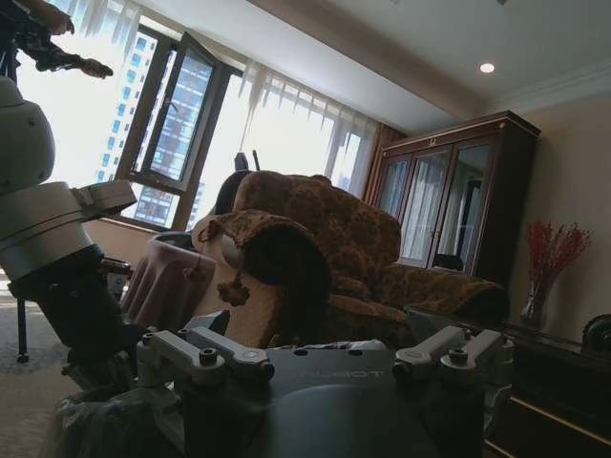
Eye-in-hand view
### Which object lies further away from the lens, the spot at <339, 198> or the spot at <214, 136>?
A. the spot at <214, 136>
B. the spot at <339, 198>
A. the spot at <214, 136>

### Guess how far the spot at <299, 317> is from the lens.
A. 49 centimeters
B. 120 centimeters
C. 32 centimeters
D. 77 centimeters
B. 120 centimeters

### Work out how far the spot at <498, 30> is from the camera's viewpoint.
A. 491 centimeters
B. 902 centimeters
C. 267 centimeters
C. 267 centimeters

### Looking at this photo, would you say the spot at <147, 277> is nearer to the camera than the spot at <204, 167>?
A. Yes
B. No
A. Yes

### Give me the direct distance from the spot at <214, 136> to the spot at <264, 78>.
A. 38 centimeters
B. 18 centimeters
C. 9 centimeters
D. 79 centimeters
D. 79 centimeters

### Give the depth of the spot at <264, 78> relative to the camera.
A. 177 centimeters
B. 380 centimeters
B. 380 centimeters

